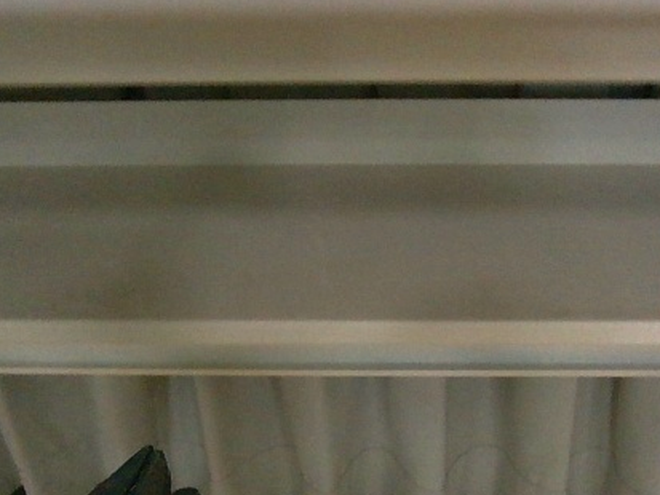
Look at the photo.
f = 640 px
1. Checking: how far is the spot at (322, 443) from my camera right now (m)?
0.752
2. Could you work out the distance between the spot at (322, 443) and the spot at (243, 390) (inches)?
4.5
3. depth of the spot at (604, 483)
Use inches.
30.4
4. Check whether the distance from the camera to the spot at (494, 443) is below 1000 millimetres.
Yes.
